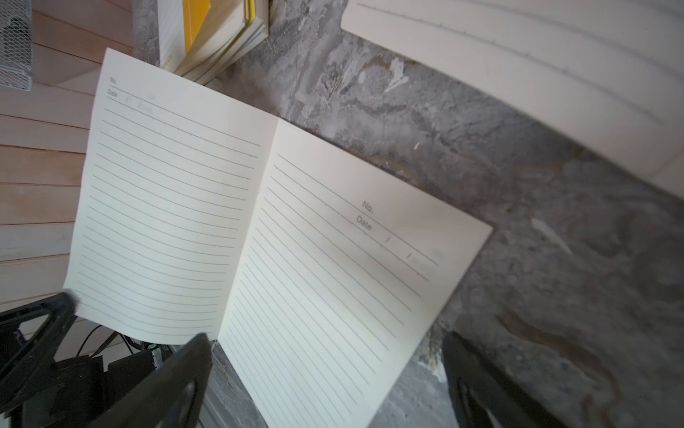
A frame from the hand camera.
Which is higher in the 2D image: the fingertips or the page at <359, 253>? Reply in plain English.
The page at <359, 253> is higher in the 2D image.
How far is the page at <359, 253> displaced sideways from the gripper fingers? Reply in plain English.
Looks like 16 millimetres to the right.
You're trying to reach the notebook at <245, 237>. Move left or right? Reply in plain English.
Going by the photo, left.
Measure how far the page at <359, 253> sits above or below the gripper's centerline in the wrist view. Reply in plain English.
The page at <359, 253> is 11 millimetres up.
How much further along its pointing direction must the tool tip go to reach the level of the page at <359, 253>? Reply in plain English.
Approximately 44 millimetres.
